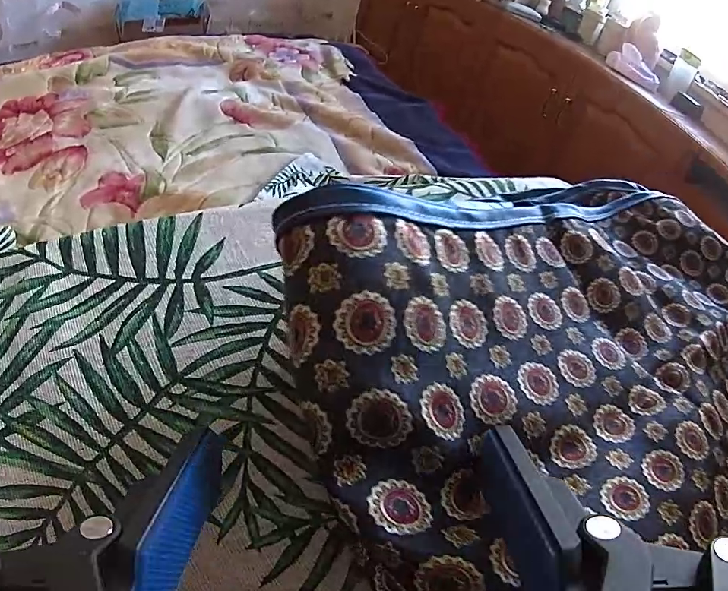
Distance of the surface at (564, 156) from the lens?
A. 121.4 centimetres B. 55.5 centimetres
A. 121.4 centimetres
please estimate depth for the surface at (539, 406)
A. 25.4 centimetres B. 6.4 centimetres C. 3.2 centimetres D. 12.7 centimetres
D. 12.7 centimetres
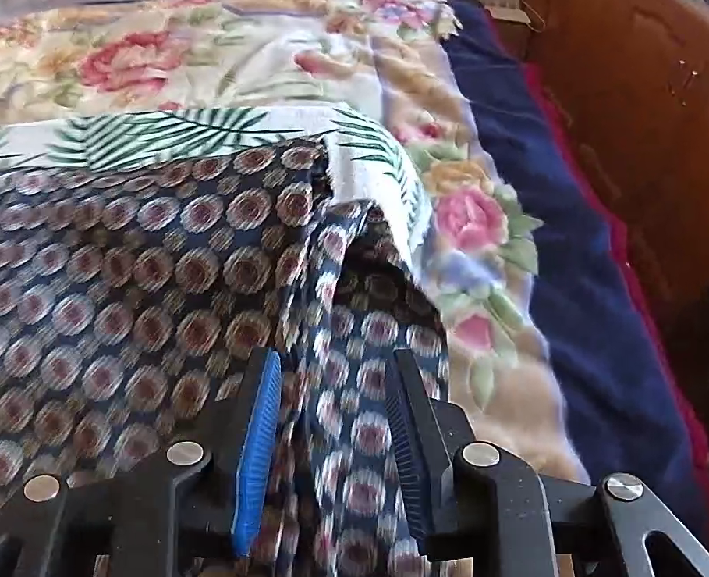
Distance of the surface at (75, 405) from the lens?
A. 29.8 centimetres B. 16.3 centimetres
B. 16.3 centimetres
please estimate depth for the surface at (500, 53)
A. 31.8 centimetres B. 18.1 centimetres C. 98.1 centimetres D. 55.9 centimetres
C. 98.1 centimetres
